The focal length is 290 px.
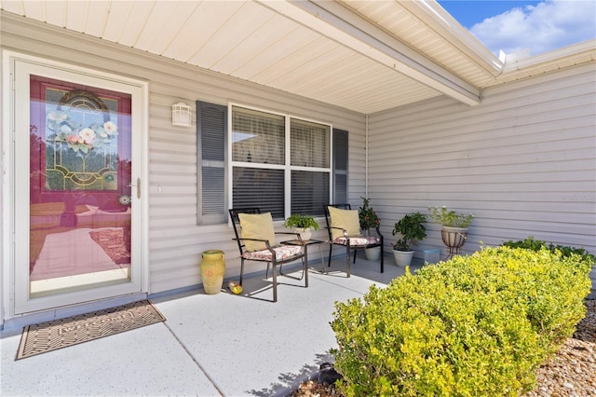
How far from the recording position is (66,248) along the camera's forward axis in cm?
280

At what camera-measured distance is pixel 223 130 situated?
3.76 m

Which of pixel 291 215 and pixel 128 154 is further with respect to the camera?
pixel 291 215

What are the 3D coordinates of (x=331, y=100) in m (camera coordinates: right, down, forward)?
(0.56, -1.63, 4.83)

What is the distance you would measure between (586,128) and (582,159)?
0.36m

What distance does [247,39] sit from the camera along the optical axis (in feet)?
9.45

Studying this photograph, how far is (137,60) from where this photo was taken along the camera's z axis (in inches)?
122

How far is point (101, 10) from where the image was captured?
2408 millimetres

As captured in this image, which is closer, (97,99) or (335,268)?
(97,99)

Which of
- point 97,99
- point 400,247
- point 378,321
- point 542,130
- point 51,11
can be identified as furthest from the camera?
point 400,247

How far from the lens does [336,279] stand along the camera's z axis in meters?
4.01

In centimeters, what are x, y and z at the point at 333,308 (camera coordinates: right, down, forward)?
(37, 115, 304)

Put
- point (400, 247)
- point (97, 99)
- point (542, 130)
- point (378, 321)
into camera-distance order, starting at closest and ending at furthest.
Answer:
point (378, 321), point (97, 99), point (542, 130), point (400, 247)

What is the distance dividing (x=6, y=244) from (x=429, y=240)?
5.18 meters

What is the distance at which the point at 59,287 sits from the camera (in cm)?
277

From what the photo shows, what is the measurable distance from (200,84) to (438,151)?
3.68 m

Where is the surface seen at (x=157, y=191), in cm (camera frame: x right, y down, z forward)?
(-155, -8, 322)

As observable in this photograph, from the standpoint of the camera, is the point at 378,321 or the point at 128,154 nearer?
the point at 378,321

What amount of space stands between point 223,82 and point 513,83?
3.83 metres

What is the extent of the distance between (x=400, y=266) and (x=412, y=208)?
1019 mm

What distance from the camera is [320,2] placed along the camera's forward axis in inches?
87.8

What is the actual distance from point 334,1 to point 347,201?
3550 millimetres

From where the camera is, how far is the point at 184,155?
11.3 feet
